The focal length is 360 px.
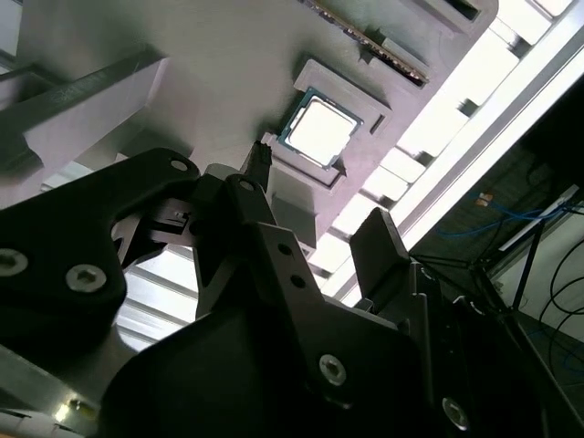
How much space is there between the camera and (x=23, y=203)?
0.074 metres

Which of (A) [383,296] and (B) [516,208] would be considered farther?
(B) [516,208]

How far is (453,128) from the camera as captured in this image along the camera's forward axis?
229mm

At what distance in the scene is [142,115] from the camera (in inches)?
8.70

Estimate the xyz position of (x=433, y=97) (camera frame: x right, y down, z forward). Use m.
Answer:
(0.087, -0.072, 0.218)

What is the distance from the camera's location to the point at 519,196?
121.2 cm

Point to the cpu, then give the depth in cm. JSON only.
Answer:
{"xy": [320, 129], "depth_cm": 21.0}

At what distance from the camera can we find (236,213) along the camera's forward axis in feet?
0.338

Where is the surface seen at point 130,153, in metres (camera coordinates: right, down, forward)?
(-0.090, -0.035, 0.202)

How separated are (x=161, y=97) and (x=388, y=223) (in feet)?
0.503

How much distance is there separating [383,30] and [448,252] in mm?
1310

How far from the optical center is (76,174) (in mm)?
251

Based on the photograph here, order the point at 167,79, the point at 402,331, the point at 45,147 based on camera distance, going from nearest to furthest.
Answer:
the point at 402,331 → the point at 45,147 → the point at 167,79

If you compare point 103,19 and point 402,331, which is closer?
point 402,331

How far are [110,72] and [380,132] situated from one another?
0.151m

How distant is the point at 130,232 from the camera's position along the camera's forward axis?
96 millimetres

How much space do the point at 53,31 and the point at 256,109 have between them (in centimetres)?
11.8

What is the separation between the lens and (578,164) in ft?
3.146
